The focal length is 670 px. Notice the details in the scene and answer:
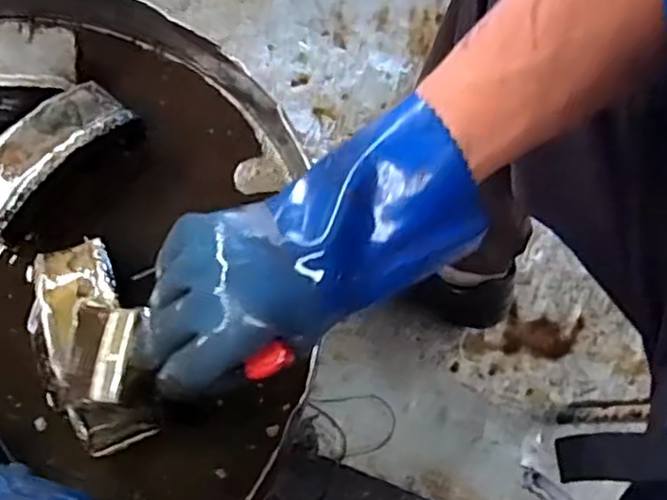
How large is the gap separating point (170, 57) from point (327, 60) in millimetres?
485

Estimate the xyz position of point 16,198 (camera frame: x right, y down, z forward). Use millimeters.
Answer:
(-256, -42, 520)

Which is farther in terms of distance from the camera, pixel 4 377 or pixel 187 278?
pixel 4 377

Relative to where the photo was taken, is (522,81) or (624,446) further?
(624,446)

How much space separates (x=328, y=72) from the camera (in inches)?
42.31

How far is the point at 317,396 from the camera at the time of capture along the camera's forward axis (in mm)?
843

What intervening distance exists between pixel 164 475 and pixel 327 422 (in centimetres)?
36.2

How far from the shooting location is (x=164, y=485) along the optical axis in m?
0.488

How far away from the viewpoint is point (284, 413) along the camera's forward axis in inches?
20.60

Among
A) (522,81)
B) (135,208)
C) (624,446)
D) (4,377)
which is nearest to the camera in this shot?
(522,81)

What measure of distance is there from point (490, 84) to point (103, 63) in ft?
1.345

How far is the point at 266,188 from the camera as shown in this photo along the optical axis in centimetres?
59.9

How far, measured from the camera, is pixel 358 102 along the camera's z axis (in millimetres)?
1057

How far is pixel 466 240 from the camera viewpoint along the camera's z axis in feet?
1.343

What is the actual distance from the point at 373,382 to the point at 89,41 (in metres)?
0.516

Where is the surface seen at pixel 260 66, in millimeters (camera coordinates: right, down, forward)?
(-116, -277, 1051)

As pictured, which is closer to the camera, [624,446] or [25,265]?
[624,446]

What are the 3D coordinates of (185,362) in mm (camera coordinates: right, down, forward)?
(-84, 64, 370)

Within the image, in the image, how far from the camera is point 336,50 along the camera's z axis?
1097 mm

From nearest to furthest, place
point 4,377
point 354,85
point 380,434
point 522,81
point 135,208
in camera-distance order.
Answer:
point 522,81, point 4,377, point 135,208, point 380,434, point 354,85

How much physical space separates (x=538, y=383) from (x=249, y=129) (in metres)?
0.526

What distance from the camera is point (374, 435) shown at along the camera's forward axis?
82.8 centimetres

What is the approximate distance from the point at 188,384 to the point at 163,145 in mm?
296
